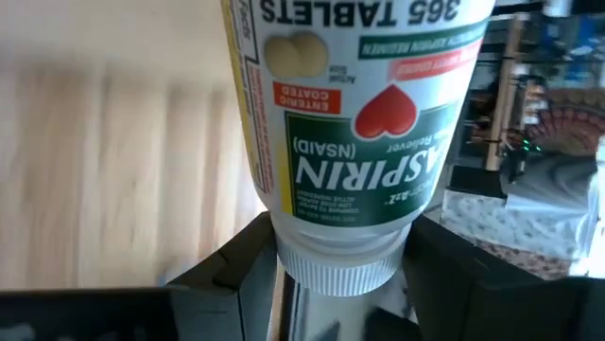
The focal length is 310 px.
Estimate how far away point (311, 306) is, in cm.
49.3
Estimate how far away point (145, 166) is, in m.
0.254
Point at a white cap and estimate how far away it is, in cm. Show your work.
Location: (341, 268)
Opposite edges: (278, 253), (400, 263)
Size in pixels = √((400 - 278)² + (263 - 253)²) = 122 px
True size ≈ 3.6 cm
Distance = focal length · true size / size in pixels = 310 · 3.6 / 122 = 9.1 cm
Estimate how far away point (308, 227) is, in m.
0.074
